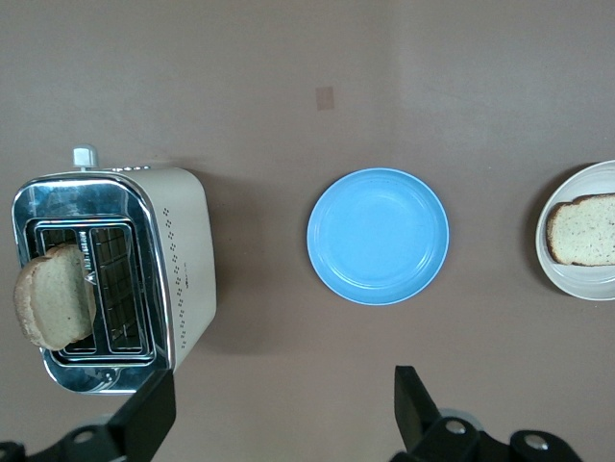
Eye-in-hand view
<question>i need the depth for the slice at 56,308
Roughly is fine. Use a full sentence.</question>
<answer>As far as I can tell, the slice at 56,308 is 374 millimetres from the camera.</answer>
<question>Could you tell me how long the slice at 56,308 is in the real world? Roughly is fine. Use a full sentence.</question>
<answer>In real life, the slice at 56,308 is about 97 millimetres long.</answer>
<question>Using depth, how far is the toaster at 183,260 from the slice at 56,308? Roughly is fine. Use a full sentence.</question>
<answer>The actual distance between the toaster at 183,260 and the slice at 56,308 is close to 132 millimetres.</answer>
